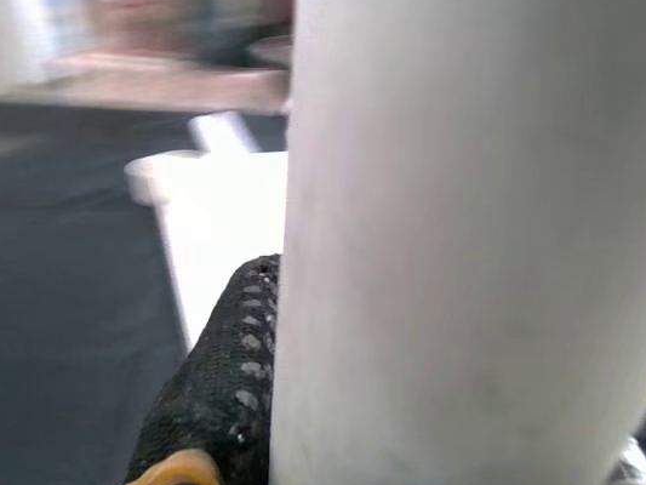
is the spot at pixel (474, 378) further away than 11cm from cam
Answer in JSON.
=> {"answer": false}
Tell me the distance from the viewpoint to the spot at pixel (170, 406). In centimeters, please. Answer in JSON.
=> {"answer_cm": 5.9}
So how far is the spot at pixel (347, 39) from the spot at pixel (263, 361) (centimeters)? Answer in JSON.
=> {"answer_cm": 4.0}
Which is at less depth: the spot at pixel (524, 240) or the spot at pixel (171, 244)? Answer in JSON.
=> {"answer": "spot at pixel (524, 240)"}
